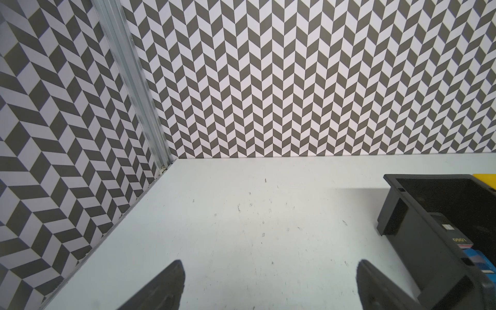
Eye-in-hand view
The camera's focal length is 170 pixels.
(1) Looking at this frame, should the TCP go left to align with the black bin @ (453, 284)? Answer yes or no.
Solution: no
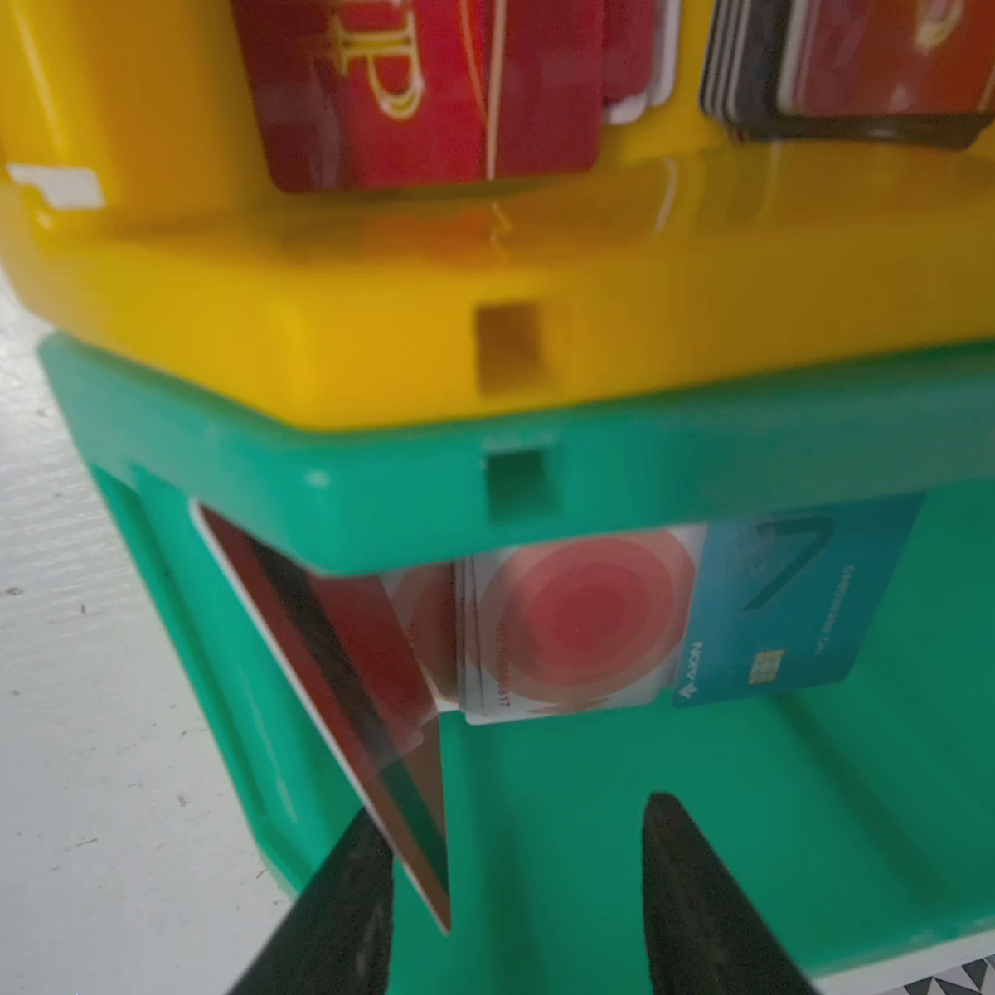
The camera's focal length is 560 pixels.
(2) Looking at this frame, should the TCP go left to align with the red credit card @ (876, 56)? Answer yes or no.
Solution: no
